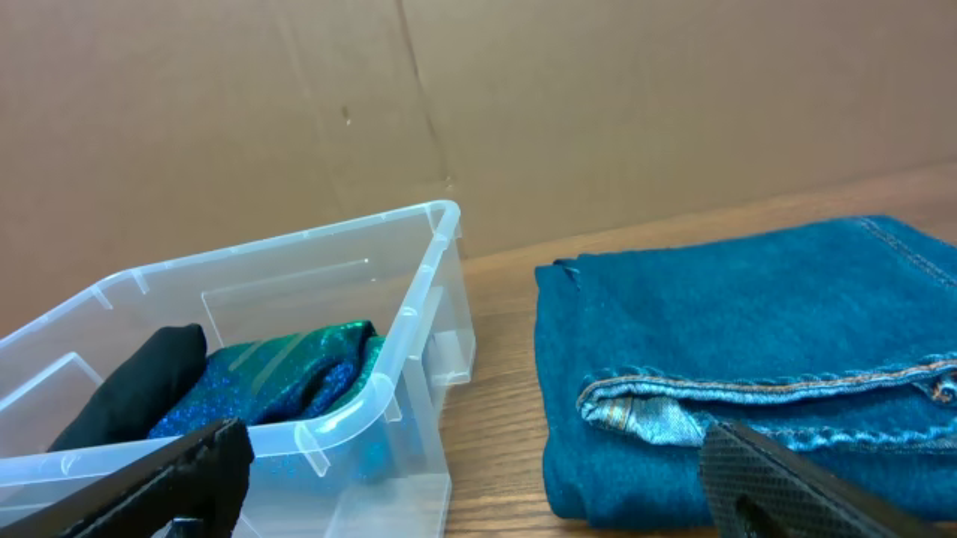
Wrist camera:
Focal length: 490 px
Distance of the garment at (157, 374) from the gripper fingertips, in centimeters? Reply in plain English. About 39.0cm from the garment at (157, 374).
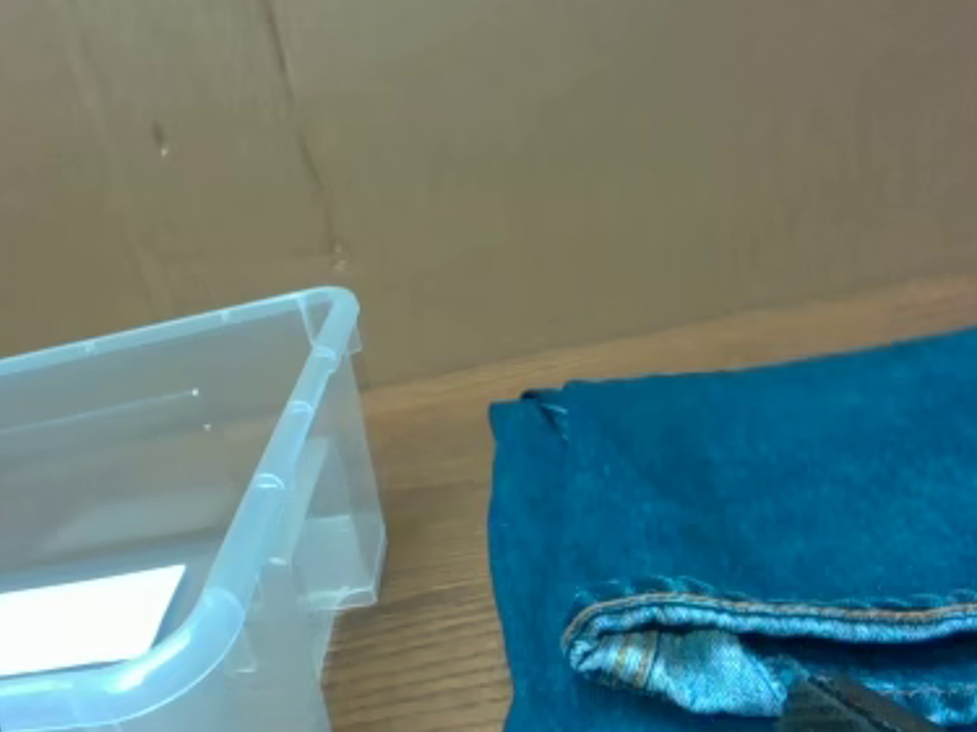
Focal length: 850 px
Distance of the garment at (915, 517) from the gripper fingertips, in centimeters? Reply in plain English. About 27.9cm from the garment at (915, 517).
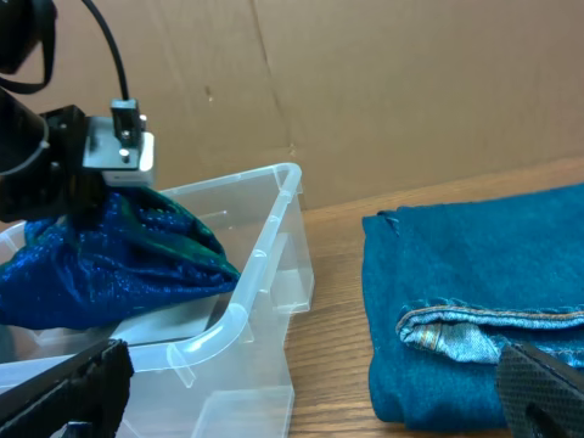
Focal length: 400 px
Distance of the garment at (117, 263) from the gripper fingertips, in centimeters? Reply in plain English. About 30.9cm from the garment at (117, 263).
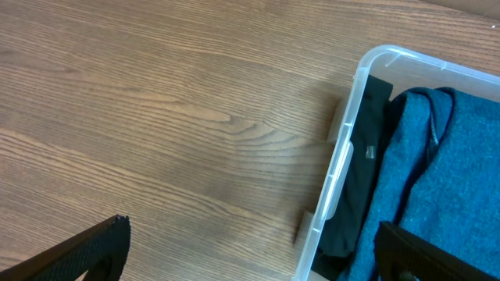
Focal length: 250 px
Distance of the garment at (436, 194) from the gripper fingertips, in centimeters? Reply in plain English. About 21.9cm from the garment at (436, 194).
